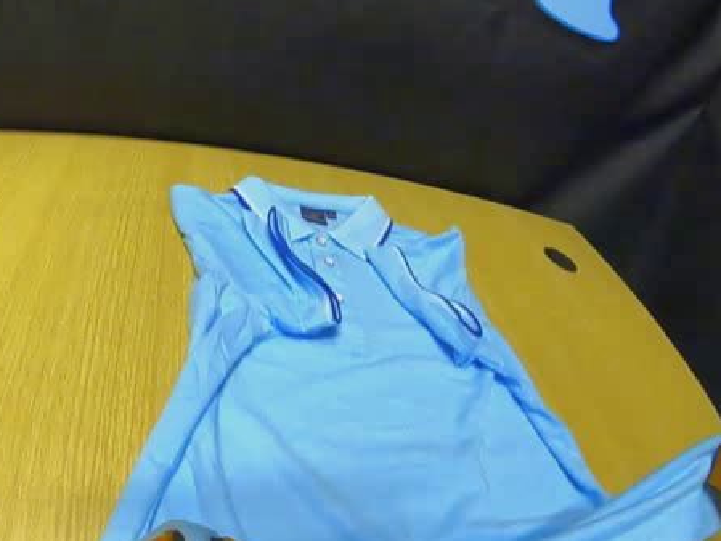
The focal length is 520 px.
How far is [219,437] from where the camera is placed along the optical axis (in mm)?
249

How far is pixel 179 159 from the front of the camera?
1.759ft

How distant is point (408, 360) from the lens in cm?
35.7

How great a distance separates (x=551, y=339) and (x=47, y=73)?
2.014 feet

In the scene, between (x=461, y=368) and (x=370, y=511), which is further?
(x=461, y=368)

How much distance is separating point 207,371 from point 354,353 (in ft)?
0.355

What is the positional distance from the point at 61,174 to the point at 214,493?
1.292 feet

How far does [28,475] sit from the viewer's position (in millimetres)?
190

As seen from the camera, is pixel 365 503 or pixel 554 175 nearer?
pixel 365 503

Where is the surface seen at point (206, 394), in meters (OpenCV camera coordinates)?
(-0.082, 0.076, 0.260)

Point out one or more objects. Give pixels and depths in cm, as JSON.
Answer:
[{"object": "shirt", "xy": [355, 429], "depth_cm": 29.0}]

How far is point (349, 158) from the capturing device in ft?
2.147

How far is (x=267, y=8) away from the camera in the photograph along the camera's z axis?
490 mm

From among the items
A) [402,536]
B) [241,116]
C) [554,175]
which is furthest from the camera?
[554,175]

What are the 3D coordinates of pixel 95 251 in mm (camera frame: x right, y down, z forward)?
(-199, -21, 353)

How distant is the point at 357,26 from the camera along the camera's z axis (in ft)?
1.738

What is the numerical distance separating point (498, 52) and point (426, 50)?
0.101 metres

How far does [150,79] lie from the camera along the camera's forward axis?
1.677 feet
